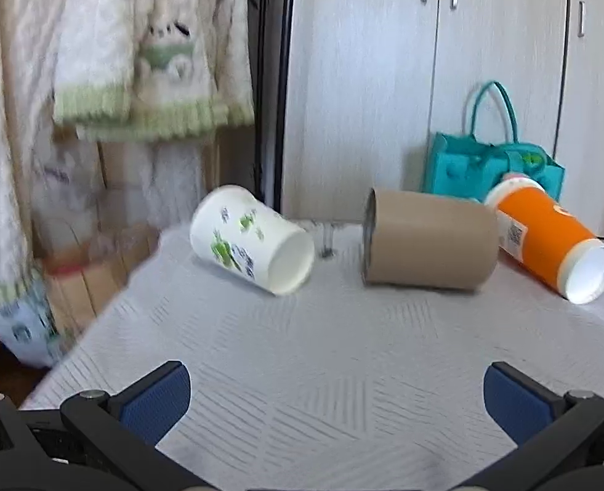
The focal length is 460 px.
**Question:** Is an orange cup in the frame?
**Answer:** yes

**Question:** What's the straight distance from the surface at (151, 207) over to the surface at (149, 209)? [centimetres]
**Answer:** 0.7cm or so.

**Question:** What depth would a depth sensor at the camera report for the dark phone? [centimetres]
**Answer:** This image doesn't seem to have a dark phone in it.

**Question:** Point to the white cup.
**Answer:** (252, 247)

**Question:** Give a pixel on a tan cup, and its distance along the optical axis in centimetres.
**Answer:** (431, 247), 33.9cm

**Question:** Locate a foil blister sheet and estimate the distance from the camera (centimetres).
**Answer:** There isn't a foil blister sheet in this view.

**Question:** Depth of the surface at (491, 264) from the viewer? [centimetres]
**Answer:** Approximately 34.3cm.

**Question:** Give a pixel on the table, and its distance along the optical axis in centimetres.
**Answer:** (326, 358), 27.1cm

